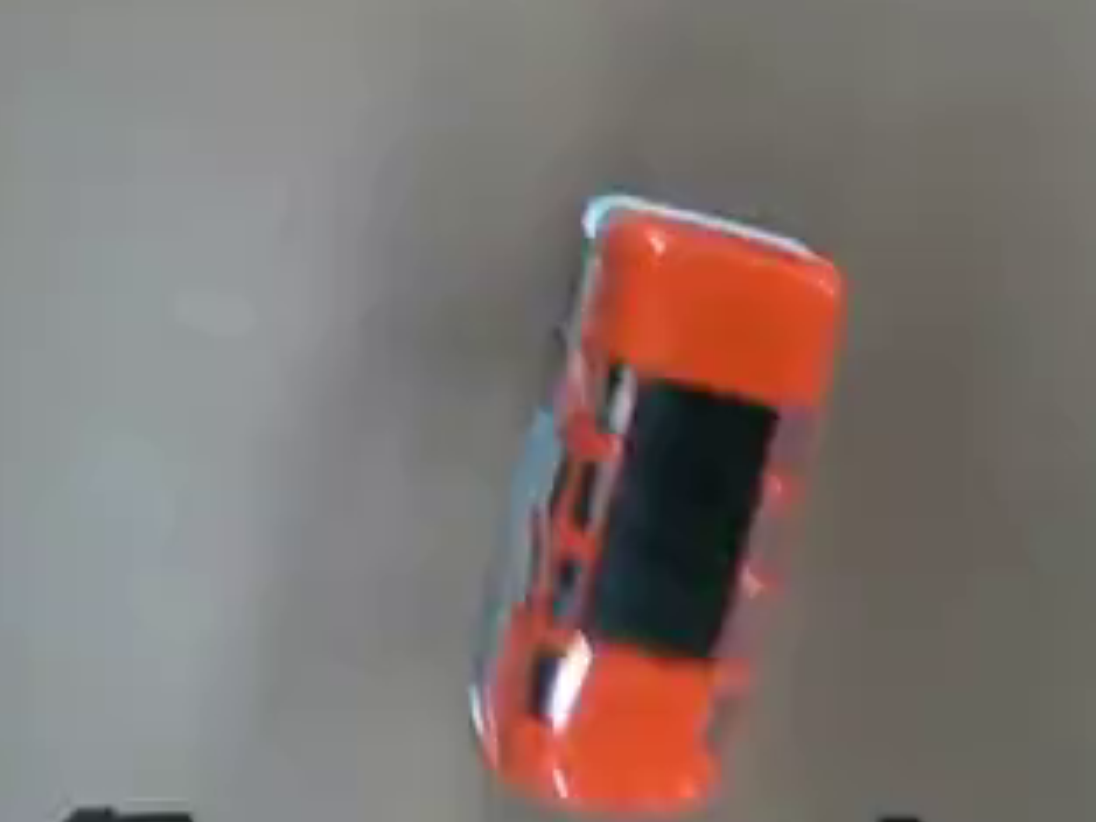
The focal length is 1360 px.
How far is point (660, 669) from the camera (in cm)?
25.5
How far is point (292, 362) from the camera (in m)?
0.292
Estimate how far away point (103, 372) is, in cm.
28.8
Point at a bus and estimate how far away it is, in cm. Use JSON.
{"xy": [667, 505], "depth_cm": 25.1}
